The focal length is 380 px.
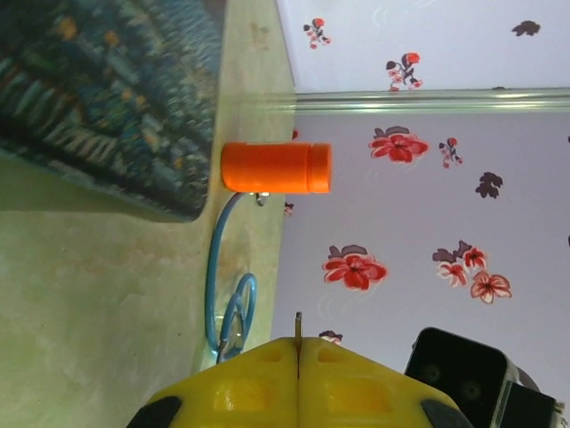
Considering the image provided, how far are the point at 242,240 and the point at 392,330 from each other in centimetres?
36.5

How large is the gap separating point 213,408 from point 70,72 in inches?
2.70

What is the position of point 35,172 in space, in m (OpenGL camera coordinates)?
(-0.051, 0.009, -0.079)

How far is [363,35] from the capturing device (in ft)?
2.214

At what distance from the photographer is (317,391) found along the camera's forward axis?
0.066 meters

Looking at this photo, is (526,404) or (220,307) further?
(220,307)

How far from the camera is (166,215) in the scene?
11.9cm

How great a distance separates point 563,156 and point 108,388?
2.771 feet

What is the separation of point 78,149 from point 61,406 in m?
0.169

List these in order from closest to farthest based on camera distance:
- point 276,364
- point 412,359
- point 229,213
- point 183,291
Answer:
point 276,364 < point 412,359 < point 183,291 < point 229,213

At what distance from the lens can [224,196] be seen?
1.329ft

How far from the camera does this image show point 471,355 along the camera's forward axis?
0.565 feet

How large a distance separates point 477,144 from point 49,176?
2.705ft

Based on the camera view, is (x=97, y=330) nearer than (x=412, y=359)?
No

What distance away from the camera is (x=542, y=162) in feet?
2.393

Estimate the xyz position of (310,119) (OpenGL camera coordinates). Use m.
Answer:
(0.057, 0.210, -0.853)

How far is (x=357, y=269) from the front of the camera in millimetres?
723

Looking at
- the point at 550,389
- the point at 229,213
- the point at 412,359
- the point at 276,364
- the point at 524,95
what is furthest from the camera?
the point at 524,95

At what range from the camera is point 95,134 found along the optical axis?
3.28 inches

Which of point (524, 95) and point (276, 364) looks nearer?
point (276, 364)

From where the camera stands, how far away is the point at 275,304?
72.3 cm

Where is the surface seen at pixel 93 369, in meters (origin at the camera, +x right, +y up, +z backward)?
(-0.106, -0.086, -0.212)

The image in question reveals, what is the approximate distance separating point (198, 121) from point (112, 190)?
0.052m
